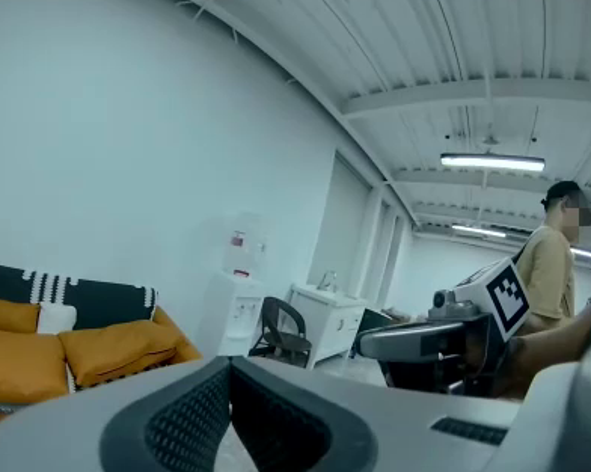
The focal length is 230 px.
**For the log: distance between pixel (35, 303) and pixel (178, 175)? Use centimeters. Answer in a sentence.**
The straight-line distance between pixel (35, 303) and pixel (178, 175) is 116.8 cm.

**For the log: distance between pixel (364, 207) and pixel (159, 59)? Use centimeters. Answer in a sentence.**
The straight-line distance between pixel (364, 207) and pixel (159, 59) is 362.4 cm.

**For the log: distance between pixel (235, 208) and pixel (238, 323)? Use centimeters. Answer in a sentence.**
The straight-line distance between pixel (235, 208) and pixel (238, 323) is 87.5 cm.

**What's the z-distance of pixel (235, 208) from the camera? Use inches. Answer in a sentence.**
Seen from the camera, pixel (235, 208) lies at a depth of 68.6 in.

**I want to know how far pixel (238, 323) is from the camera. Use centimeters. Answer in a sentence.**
In this image, the depth of pixel (238, 323) is roughly 148.4 cm.

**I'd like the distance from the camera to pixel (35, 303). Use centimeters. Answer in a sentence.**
The estimated depth of pixel (35, 303) from the camera is 63.5 cm.

